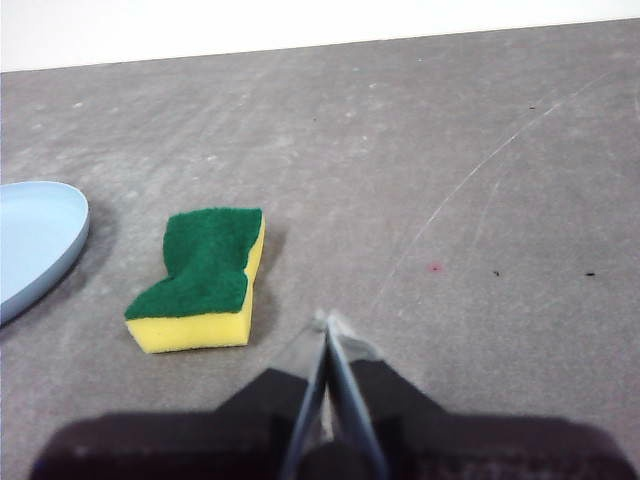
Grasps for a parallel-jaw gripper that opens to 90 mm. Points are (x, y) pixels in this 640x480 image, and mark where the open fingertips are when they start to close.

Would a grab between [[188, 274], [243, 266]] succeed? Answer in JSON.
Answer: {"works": false, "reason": "too_narrow"}

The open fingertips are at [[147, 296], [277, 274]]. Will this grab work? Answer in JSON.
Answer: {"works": true}

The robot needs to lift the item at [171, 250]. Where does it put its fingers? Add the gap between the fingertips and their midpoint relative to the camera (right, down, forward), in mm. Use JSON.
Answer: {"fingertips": [[157, 267], [270, 286]], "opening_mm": 88, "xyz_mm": [-78, 25, 301]}

